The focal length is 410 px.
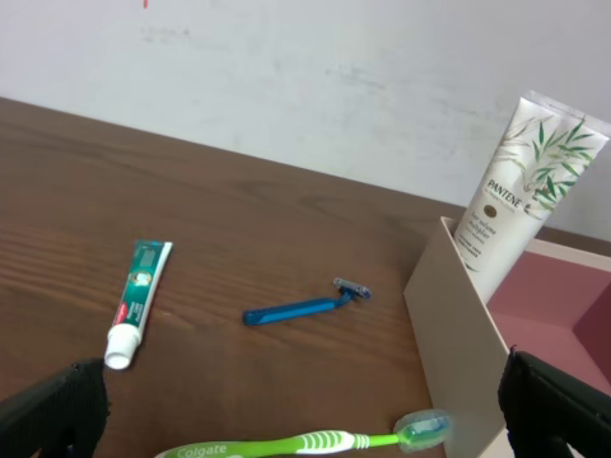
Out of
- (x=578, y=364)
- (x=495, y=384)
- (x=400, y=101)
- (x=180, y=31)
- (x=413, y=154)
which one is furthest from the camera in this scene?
(x=413, y=154)

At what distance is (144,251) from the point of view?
0.348 m

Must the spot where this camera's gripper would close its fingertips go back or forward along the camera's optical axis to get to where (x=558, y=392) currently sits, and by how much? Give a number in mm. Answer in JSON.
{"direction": "back", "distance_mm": 18}

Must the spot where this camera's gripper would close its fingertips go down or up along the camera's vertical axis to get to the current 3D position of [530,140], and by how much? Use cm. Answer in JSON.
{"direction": "up", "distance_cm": 9.7}

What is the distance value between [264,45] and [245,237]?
26.5 cm

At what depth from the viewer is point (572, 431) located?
0.236 ft

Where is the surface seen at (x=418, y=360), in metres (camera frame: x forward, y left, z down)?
(0.348, -0.094, 0.111)

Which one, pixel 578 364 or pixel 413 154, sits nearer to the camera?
pixel 578 364

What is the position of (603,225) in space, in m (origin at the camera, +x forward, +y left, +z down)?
(0.684, -0.490, -0.005)

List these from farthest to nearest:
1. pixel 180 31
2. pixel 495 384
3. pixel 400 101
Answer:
1. pixel 400 101
2. pixel 180 31
3. pixel 495 384

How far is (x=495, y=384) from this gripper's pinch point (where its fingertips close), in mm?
206

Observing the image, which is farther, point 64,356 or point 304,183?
point 304,183

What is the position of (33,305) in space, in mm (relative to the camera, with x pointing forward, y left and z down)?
(292, 197, 56)

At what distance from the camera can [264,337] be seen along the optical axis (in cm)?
32.5

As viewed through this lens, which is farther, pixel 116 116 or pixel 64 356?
pixel 116 116

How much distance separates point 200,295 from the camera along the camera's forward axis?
345 mm

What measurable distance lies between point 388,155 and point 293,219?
21.0cm

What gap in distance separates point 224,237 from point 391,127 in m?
0.306

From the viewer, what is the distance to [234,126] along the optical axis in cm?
59.1

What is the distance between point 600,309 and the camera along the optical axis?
40.6 cm

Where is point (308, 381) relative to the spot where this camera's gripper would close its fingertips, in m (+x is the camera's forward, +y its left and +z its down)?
(0.206, -0.005, 0.077)

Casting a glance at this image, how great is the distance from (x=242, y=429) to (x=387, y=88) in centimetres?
46.5

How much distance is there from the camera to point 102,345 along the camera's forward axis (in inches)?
11.04

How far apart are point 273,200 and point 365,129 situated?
0.183 meters

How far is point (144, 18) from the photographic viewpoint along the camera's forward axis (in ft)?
1.684

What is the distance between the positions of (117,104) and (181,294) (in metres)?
0.364

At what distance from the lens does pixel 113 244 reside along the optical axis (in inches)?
14.61
